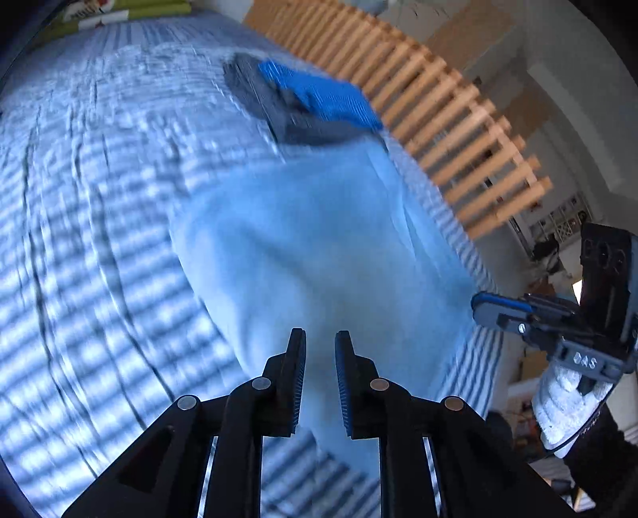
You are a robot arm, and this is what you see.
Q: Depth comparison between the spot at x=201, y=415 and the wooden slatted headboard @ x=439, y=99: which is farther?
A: The wooden slatted headboard @ x=439, y=99 is further away.
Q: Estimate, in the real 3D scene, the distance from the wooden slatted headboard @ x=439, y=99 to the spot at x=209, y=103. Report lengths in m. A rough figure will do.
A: Around 0.50 meters.
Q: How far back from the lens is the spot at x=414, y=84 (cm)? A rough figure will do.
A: Approximately 44 centimeters.
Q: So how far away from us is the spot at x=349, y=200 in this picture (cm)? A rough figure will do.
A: Estimated at 26 centimeters.
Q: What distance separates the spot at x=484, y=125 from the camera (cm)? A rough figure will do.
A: 39 centimeters from the camera.
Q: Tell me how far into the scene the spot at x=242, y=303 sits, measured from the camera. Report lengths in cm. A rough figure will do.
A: 15 centimeters, roughly.
